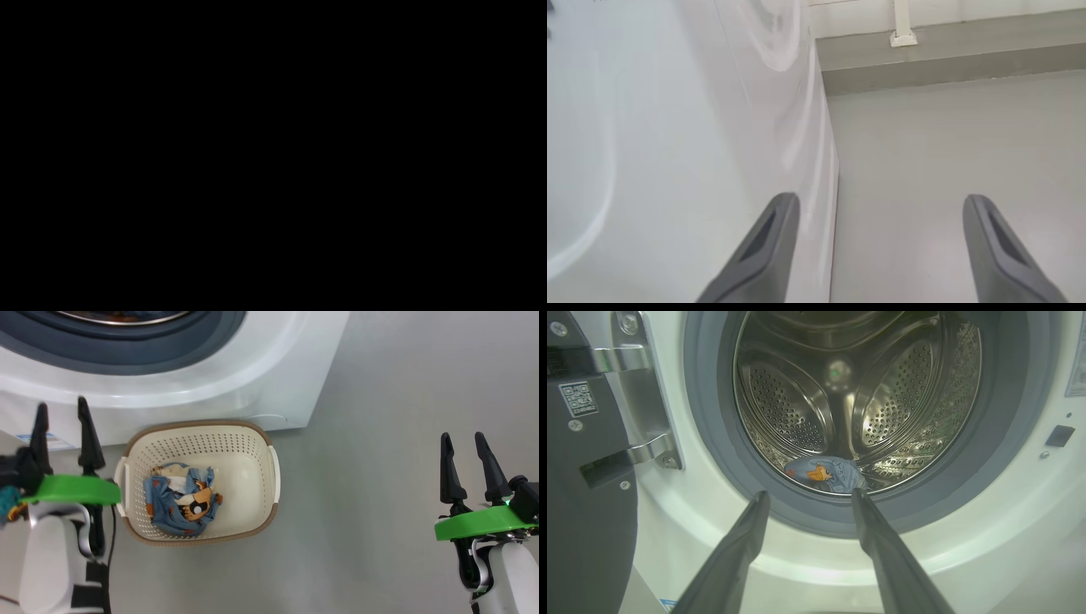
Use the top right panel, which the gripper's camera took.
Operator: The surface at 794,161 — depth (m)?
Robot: Approximately 0.462 m.
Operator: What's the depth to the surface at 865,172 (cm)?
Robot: Approximately 82.7 cm.
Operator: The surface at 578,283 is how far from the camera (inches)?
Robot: Approximately 15.5 in.
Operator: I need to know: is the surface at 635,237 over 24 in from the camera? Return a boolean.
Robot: False
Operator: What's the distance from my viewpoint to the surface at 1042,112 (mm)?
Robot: Approximately 884 mm.
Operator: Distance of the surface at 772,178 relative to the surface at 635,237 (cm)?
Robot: Approximately 11.8 cm.
